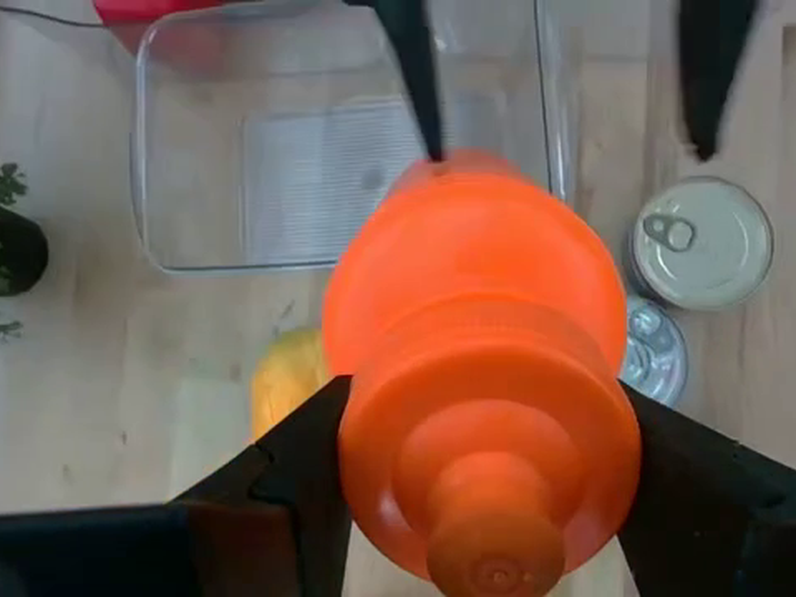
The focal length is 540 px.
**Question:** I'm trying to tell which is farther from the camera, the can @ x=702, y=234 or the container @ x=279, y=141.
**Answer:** I think the container.

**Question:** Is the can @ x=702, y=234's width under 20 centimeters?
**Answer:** Yes

